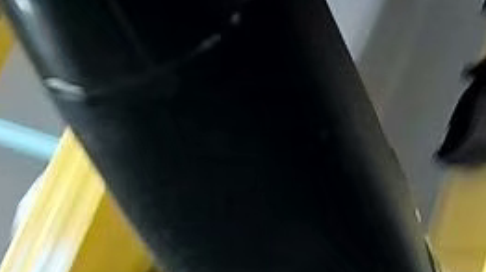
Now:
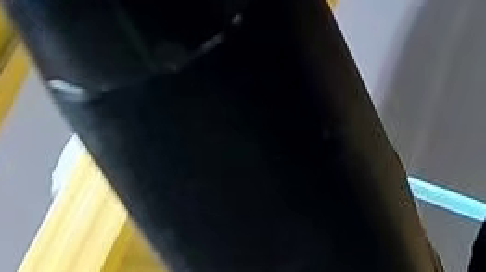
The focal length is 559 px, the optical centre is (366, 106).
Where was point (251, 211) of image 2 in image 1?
on the gripper
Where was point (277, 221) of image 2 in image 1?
on the gripper
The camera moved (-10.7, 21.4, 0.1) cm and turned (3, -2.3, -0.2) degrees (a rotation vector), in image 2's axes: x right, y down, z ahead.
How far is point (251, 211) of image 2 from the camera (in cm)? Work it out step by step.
Same point in image 1: it moves with the camera, so can't triangulate
Depth ~ 6.2 cm
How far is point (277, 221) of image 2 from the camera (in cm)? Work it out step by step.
Same point in image 1: it moves with the camera, so can't triangulate
Depth ~ 6.3 cm
